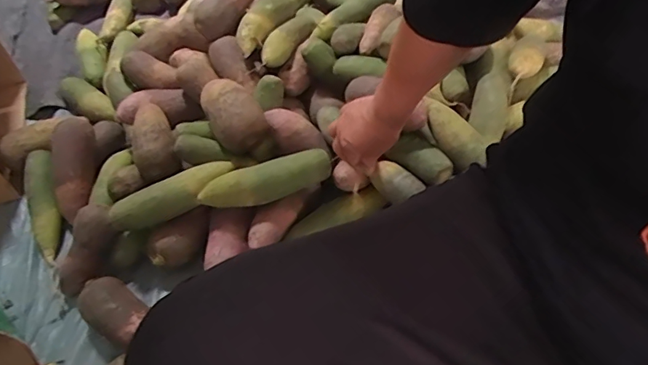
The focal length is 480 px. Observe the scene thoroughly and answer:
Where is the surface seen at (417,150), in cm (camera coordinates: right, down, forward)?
(14.3, -4.8, 72.5)

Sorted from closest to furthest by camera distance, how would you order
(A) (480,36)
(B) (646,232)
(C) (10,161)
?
(B) (646,232) → (A) (480,36) → (C) (10,161)

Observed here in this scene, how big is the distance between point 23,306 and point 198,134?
383mm

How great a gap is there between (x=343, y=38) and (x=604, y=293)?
668mm

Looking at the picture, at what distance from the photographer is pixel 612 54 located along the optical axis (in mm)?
203

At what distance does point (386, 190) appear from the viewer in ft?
2.37

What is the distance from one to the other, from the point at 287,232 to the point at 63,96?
0.65 m

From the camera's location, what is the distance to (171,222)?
2.444ft

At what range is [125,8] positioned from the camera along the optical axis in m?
1.24

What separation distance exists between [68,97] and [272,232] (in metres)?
0.60

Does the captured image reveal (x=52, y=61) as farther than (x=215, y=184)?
Yes

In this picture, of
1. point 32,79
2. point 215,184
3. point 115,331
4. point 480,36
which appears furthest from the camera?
point 32,79

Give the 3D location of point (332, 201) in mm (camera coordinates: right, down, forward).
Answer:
(13, 32, 774)

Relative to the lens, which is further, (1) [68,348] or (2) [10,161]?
(2) [10,161]

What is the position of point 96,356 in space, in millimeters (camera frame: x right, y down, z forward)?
(-328, 250, 685)

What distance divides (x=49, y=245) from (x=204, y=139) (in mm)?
318

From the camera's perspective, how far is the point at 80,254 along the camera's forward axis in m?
0.70

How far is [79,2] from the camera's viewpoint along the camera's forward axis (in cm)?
127.6

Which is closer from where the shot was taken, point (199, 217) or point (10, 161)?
point (199, 217)

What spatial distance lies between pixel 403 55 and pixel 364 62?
381 millimetres

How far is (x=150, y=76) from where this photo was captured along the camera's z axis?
940mm

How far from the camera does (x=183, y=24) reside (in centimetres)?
103.2

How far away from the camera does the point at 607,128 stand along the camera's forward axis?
23.1 cm
